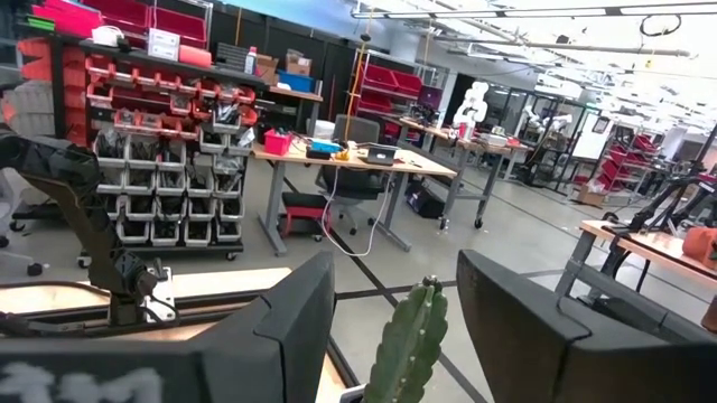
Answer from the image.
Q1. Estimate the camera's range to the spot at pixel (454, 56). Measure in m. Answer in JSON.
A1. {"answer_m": 5.760}

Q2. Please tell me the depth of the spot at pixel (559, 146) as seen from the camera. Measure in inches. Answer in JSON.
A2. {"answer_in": 224.2}

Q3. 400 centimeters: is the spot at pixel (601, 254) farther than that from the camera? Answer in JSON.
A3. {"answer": false}

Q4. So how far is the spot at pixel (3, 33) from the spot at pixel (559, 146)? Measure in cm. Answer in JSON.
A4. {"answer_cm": 673.1}

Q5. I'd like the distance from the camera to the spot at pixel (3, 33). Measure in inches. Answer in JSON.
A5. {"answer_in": 119.8}

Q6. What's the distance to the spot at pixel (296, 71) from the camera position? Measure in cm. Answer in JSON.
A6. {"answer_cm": 491.0}

